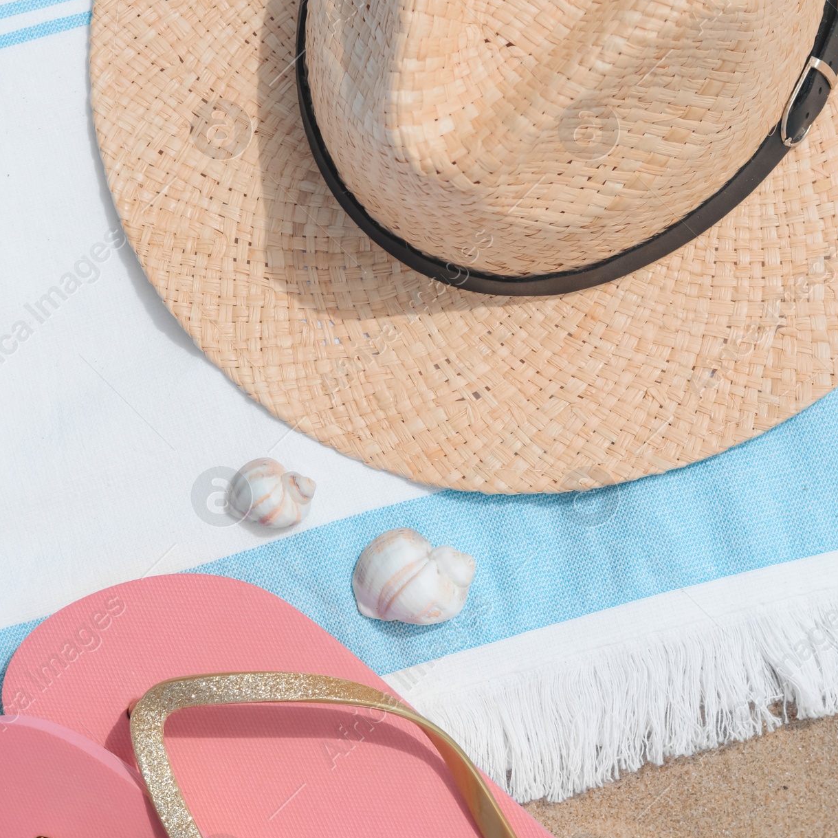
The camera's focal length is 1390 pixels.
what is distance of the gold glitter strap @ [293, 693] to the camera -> 46.1 cm
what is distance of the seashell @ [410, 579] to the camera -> 50.2 cm
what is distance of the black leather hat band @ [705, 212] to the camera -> 43.9 cm
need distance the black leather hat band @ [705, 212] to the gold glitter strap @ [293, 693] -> 20.7 cm
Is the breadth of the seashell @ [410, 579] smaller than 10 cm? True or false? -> true
